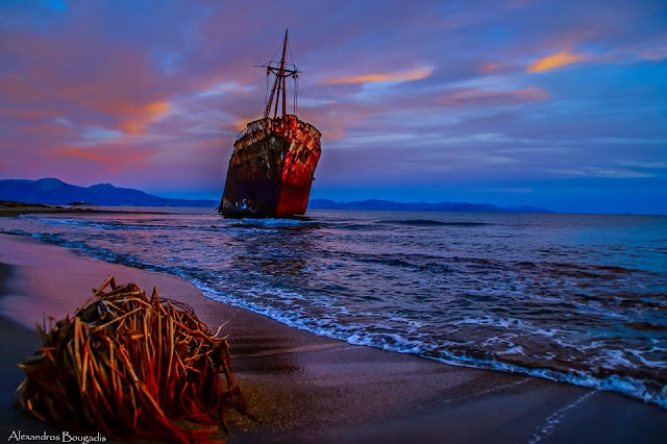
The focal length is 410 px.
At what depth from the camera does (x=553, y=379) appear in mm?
3219

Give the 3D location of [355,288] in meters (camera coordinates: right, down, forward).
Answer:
(0.39, 1.15, 7.10)

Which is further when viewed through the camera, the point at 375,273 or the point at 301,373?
the point at 375,273

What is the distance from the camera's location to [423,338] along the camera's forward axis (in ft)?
14.0

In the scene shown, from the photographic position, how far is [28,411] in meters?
2.04

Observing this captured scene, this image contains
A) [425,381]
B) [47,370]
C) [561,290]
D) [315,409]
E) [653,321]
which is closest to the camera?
[47,370]

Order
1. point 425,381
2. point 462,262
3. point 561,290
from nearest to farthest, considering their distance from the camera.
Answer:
point 425,381
point 561,290
point 462,262

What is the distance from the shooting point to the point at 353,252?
1307 centimetres

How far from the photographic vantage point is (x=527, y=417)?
8.38 feet

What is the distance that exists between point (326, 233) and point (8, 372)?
19.7 metres

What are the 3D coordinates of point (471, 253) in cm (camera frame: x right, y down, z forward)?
(449, 103, 1332)

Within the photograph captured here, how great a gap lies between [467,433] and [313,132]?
31.8m

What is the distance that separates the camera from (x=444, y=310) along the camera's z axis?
18.4 feet

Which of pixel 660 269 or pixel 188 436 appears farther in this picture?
pixel 660 269

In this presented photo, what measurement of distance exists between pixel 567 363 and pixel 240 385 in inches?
110

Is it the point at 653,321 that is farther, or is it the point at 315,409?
the point at 653,321

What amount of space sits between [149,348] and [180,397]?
1.16 ft

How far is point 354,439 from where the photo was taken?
87.3 inches

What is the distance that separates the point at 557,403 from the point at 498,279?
5749mm

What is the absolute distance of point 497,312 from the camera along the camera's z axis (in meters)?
5.50

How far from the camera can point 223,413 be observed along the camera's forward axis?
2.29 meters

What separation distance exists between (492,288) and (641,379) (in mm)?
4075

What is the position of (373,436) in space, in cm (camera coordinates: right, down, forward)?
(22, 118, 225)
